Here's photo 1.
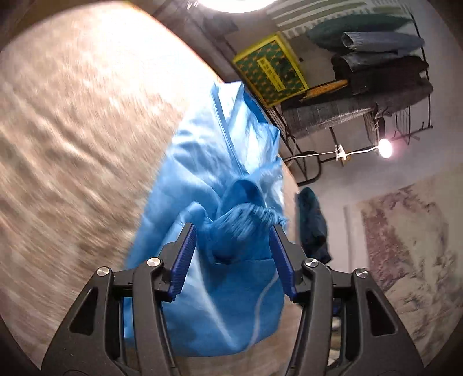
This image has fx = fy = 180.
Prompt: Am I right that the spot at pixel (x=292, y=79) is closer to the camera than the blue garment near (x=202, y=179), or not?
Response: no

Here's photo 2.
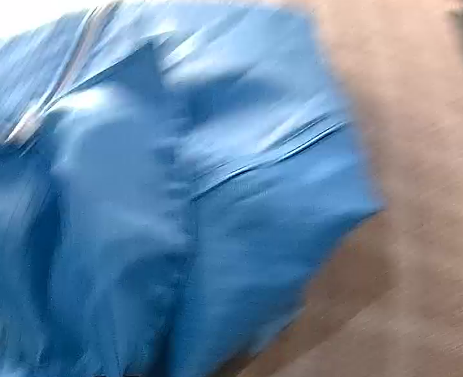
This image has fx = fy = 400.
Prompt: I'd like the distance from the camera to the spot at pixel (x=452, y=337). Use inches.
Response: 6.9 in

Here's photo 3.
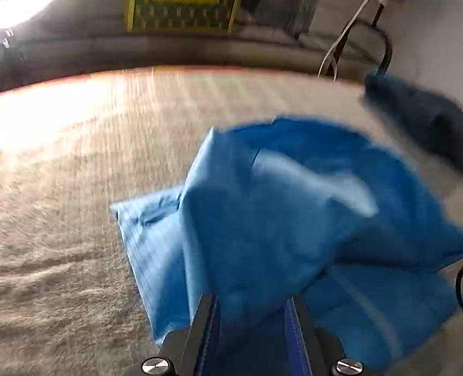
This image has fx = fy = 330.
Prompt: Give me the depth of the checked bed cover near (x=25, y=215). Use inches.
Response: 11.1 in

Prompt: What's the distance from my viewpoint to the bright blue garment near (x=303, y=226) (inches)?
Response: 8.3 in

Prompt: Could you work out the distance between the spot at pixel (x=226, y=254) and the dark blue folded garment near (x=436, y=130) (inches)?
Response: 19.5 in

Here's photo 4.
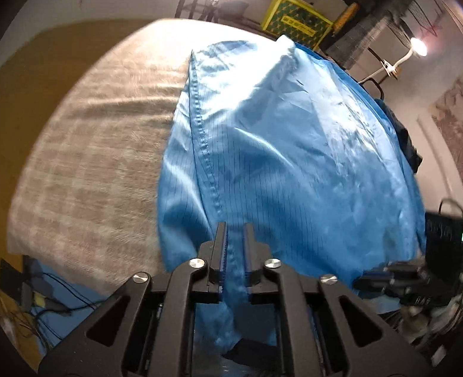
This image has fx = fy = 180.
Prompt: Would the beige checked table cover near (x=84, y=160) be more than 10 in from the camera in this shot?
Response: no

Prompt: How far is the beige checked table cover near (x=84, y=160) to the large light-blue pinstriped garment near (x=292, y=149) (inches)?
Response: 9.8 in

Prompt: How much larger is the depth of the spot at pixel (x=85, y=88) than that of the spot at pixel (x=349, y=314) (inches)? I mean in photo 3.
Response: 9.9 in

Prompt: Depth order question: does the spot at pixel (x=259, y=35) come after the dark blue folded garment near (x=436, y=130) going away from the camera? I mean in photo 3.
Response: yes

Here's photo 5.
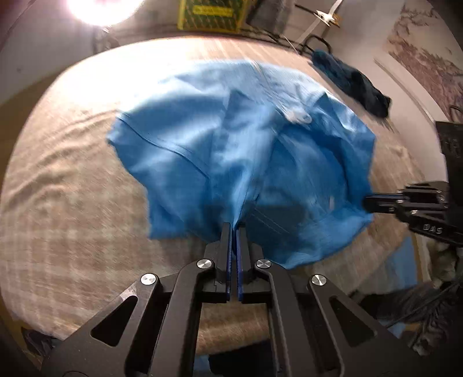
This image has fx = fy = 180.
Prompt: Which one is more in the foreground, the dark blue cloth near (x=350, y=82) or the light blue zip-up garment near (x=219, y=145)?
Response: the light blue zip-up garment

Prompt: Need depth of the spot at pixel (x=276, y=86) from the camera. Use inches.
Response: 7.8 in

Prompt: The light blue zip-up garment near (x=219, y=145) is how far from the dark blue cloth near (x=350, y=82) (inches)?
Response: 19.7 in

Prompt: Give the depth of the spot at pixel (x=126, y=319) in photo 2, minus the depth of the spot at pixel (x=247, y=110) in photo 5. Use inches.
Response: -2.1 in

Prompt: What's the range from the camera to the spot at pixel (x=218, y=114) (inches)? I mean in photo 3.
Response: 17.8 in

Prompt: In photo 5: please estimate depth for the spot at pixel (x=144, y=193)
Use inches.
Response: 6.3 in

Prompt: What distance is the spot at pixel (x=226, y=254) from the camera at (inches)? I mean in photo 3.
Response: 7.6 in

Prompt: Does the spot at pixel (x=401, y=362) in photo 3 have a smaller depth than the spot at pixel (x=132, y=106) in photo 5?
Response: no

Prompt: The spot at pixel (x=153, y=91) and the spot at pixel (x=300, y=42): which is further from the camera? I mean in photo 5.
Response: the spot at pixel (x=300, y=42)

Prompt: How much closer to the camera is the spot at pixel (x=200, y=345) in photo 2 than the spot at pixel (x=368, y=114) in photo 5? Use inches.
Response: 10.1 in

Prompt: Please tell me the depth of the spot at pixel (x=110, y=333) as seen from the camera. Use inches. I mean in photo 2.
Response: 4.3 in

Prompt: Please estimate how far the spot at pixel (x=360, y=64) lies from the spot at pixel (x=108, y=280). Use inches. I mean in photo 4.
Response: 76.8 in

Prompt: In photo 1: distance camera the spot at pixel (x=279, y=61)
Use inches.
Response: 27.6 in

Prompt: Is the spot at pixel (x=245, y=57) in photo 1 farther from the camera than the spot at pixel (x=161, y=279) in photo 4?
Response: yes

